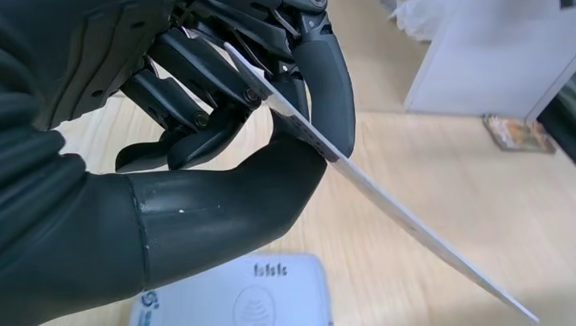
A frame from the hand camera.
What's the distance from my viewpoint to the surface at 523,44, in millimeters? 344 millimeters.
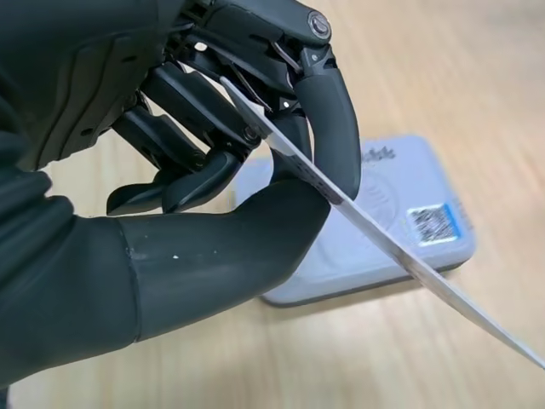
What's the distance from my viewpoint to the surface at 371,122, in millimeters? 248 millimeters.
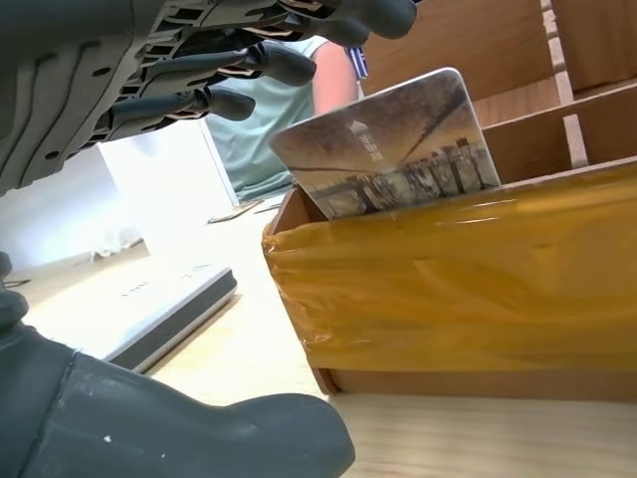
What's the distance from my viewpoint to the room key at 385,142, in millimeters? 110 millimeters.
